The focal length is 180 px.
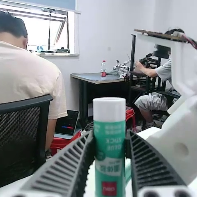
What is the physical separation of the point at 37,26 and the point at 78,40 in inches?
18.87

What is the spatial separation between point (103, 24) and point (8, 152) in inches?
85.88

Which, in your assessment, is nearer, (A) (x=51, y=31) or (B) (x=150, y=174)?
(B) (x=150, y=174)

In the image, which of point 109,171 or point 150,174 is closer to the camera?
point 150,174

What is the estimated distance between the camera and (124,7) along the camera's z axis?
2.496 metres

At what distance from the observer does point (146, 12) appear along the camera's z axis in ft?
8.737

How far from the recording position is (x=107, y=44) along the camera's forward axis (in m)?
2.497

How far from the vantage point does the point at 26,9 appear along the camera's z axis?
198.6 centimetres

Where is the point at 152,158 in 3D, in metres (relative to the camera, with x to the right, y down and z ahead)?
(0.027, 0.030, 0.091)

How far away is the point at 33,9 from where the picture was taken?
79.67 inches

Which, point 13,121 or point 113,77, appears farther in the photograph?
point 113,77

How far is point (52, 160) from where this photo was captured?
9.5cm

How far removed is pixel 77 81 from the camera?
7.908 ft

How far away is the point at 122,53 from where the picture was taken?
264.2 centimetres

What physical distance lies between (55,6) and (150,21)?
1.401 metres

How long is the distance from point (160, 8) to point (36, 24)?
164.6 centimetres

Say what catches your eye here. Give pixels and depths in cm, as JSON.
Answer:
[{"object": "cylindrical plastic glue stick", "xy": [109, 152], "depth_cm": 11.2}]

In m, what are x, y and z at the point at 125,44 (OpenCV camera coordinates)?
(0.384, -0.769, 2.631)
